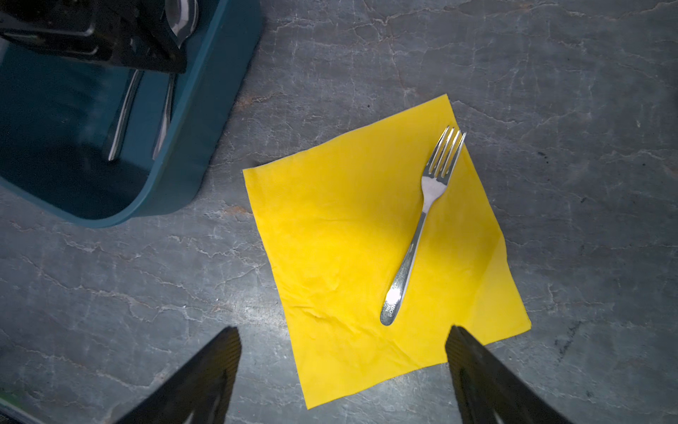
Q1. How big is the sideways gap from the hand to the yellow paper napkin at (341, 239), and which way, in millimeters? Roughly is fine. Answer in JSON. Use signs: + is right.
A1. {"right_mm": 2}

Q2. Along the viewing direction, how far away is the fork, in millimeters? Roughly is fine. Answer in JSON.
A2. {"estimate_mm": 206}

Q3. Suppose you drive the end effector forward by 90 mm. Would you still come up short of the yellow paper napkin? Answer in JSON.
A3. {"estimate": true}

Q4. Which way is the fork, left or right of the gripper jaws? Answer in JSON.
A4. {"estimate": "right"}

